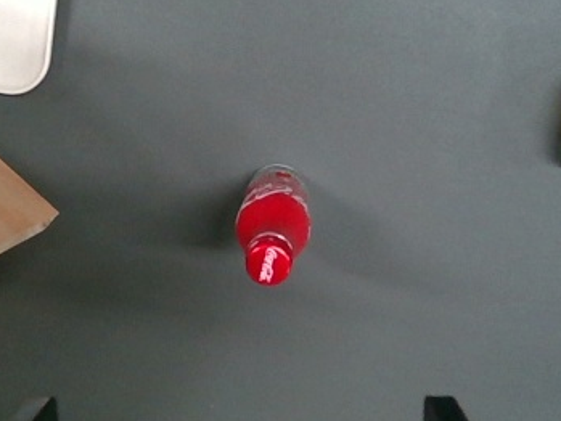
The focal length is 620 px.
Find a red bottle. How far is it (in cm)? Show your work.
Pixel: (274, 220)
Endpoints: (237, 225), (309, 225)
Apparent size = 309 − 237 = 72 px
Actual size ≈ 4.9 cm
Distance from the camera = focal length × actual size ÷ apparent size = 620 × 4.9 ÷ 72 = 42.2 cm
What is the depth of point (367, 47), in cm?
51.3
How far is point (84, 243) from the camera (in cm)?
56.0
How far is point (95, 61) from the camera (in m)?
0.52
